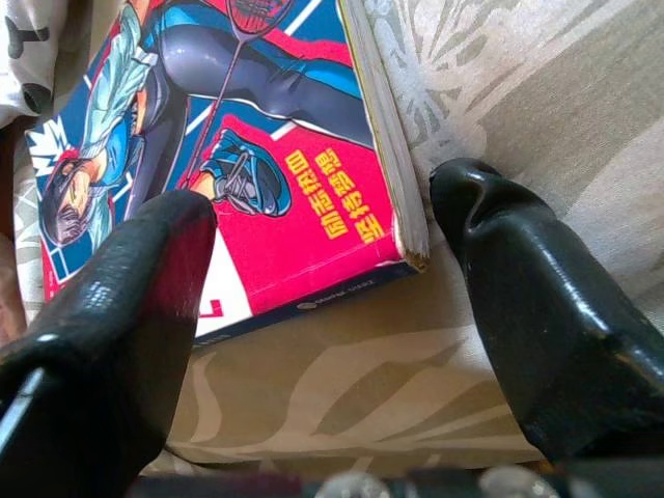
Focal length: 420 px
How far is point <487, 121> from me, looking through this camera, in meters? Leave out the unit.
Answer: 0.090
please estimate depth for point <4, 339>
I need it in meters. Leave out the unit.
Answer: 0.282
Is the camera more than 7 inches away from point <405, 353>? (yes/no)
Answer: No.
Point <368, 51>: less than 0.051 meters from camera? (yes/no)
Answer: No.
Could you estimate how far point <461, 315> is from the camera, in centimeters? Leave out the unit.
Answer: 10.0
